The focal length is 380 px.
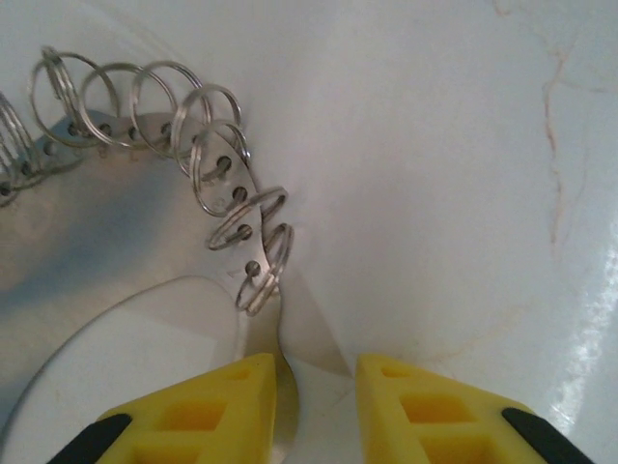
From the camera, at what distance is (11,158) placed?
110 mm

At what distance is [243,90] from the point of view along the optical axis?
0.322 ft

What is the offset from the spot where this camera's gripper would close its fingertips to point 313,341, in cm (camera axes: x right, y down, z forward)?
(-0.1, -0.7, 0.4)

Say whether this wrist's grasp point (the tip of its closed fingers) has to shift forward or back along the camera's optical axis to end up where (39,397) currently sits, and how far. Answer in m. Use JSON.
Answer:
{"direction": "forward", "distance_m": 0.020}

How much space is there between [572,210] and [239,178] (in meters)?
0.079

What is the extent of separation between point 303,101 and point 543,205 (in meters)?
0.062

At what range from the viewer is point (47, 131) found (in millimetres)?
107

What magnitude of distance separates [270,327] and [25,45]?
108mm

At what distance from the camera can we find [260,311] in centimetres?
9.9

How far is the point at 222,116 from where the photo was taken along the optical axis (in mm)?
99

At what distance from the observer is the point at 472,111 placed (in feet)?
0.290

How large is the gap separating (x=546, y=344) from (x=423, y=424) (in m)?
0.046

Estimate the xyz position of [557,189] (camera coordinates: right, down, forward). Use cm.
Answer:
(5.6, -0.9, 8.6)

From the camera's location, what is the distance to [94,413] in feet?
0.361

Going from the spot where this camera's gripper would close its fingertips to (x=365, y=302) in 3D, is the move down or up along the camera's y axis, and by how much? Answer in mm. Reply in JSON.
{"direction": "up", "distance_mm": 17}

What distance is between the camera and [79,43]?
4.19 inches

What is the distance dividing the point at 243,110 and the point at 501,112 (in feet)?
0.205

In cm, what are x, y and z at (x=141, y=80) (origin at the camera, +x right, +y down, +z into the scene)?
(-4.6, -4.1, 10.3)

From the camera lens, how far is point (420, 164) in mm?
91

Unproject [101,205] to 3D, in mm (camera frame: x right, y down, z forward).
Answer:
(-58, -7, 105)

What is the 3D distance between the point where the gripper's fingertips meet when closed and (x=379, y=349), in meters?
0.017

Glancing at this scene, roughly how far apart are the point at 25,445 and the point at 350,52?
14.7 cm
